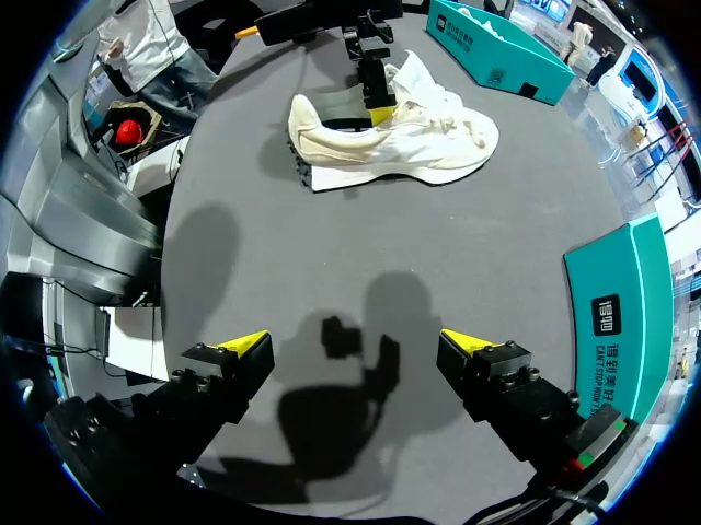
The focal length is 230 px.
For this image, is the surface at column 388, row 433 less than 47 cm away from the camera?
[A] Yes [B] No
[A]
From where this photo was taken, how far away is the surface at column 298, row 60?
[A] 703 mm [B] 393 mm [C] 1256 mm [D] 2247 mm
[B]
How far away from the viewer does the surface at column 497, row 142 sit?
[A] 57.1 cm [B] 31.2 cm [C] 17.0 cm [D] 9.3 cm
[B]
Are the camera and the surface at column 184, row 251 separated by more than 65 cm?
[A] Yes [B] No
[B]
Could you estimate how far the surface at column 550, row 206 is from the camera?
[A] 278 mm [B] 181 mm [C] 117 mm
[A]
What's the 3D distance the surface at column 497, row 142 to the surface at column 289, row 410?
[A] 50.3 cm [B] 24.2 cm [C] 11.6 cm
[A]
